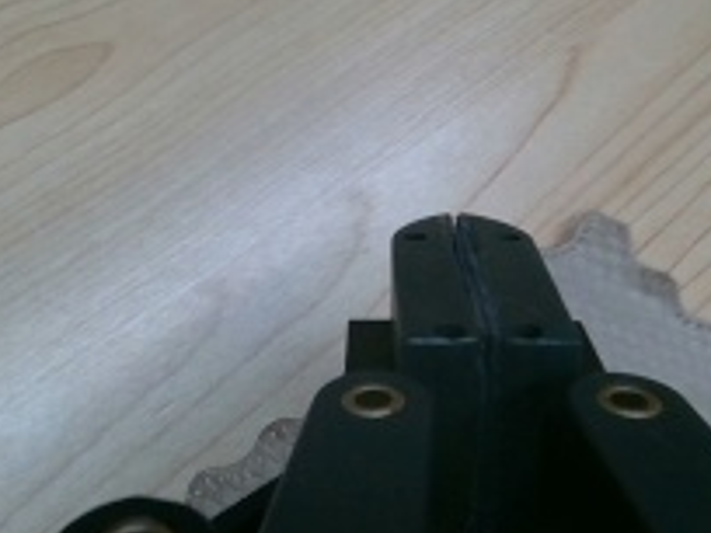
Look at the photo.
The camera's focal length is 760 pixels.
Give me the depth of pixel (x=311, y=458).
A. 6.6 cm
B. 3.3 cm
A.
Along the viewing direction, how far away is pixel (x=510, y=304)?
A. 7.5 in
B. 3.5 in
B.
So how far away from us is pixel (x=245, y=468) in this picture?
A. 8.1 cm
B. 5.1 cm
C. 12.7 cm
C.
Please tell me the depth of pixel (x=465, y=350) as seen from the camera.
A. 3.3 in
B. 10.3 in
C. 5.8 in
A.
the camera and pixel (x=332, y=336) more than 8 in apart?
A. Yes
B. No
B.
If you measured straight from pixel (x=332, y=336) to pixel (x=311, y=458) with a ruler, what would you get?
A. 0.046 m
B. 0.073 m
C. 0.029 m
B.
